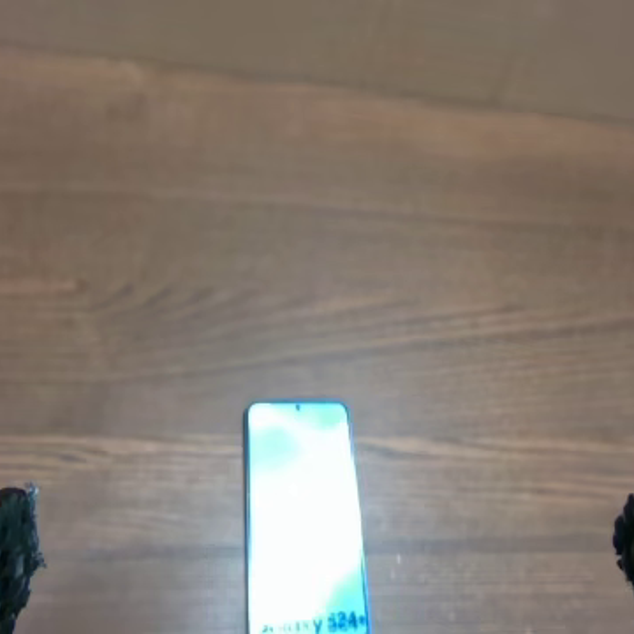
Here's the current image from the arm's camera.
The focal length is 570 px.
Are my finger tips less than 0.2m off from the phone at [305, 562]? No
